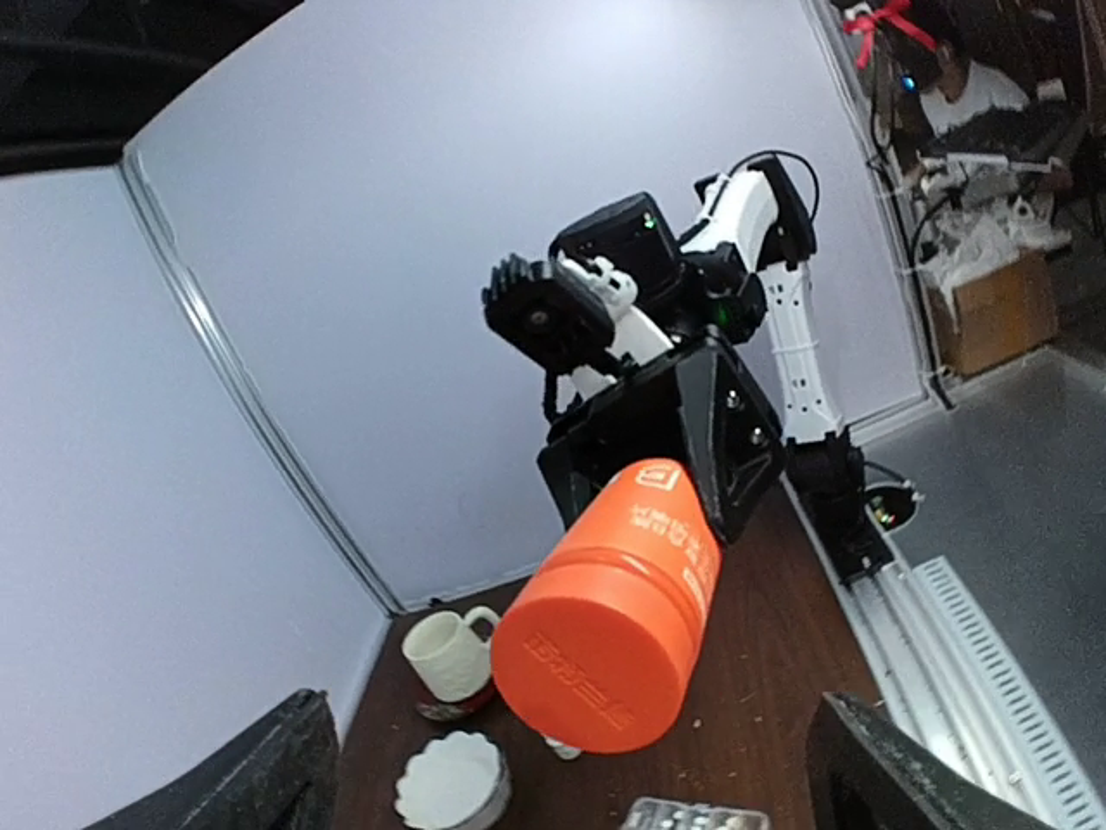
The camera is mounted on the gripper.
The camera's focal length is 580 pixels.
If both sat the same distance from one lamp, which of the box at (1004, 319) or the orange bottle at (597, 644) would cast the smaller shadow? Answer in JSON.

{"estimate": "the orange bottle"}

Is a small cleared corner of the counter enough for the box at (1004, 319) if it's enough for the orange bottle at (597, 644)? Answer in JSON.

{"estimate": "no"}

